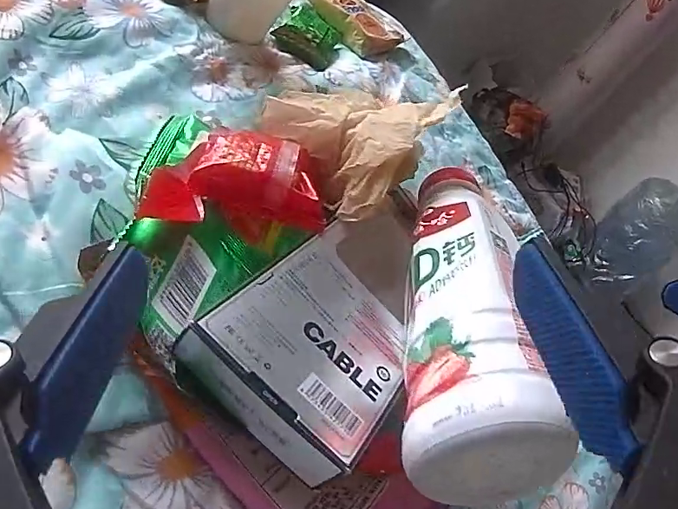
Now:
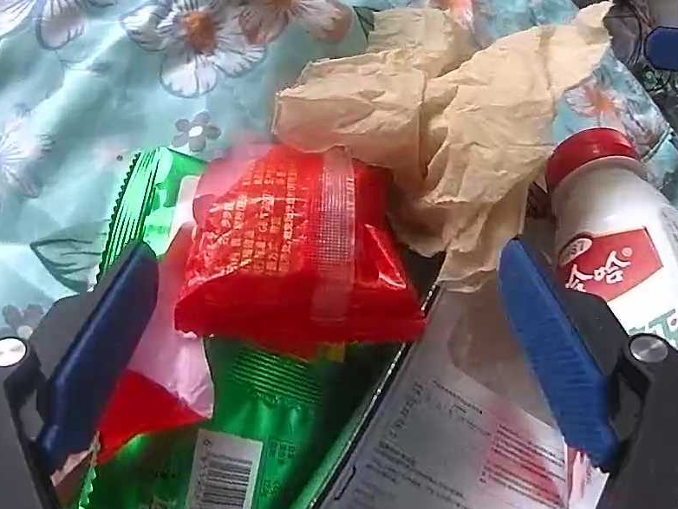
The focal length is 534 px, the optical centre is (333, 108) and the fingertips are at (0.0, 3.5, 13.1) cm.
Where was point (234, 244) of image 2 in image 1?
[230, 152]
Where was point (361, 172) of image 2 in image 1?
[303, 152]
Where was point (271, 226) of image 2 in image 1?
[250, 151]
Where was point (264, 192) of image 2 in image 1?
[250, 138]
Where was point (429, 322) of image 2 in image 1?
[328, 229]
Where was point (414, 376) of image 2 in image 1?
[314, 249]
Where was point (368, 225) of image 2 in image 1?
[302, 173]
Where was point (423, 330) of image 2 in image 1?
[323, 231]
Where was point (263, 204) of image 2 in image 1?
[247, 142]
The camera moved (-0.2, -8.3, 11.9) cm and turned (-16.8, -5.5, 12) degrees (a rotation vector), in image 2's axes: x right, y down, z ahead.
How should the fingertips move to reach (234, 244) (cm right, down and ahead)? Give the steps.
Match in image 1: (230, 152)
Lens distortion: small
Without the rotation = (230, 152) rotated by (16.8, 5.5, -12) degrees = (276, 11)
Parallax in y = 11 − 244 = -233 px
Pixels from centre = 11 − 108 = -97 px
Depth = (focal length × move down − pixels from centre × move ahead) ÷ parallax = (534 × (-8.3) − (-97) × 11.9) ÷ (-233) = (-4432.2 − (-1154.3)) ÷ (-233) = -3277.9 ÷ (-233) = 14.1 cm
Right of the camera = (x − centre x) × depth ÷ focal length = (234 − 333) × 14.1 ÷ 534 = -2.6 cm
Down from the camera = (y − centre y) × depth ÷ focal length = (244 − 108) × 14.1 ÷ 534 = 3.6 cm
Offset = (right, down, depth) − fingertips = (-2.6, 3.6, 14.1) − (0.0, 3.5, 13.1) = (-2.6, 0.1, 1.0) cm
If I closed now, would that point be between the fingertips? maybe
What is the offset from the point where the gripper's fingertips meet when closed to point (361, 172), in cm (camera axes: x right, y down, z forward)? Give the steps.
Match in image 1: (303, 152)
Lens distortion: small
Without the rotation = (303, 152) rotated by (16.8, 5.5, -12) degrees = (348, -5)
Parallax in y = -5 − 172 = -177 px
Pixels from centre = -5 − 108 = -113 px
Depth = (focal length × move down − pixels from centre × move ahead) ÷ parallax = (534 × (-8.3) − (-113) × 11.9) ÷ (-177) = (-4432.2 − (-1344.7)) ÷ (-177) = -3087.5 ÷ (-177) = 17.4 cm
Right of the camera = (x − centre x) × depth ÷ focal length = (361 − 333) × 17.4 ÷ 534 = 0.9 cm
Down from the camera = (y − centre y) × depth ÷ focal length = (172 − 108) × 17.4 ÷ 534 = 2.1 cm
Offset = (right, down, depth) − fingertips = (0.9, 2.1, 17.4) − (0.0, 3.5, 13.1) = (0.9, -1.4, 4.3) cm
If I closed now, would that point be between the fingertips? no
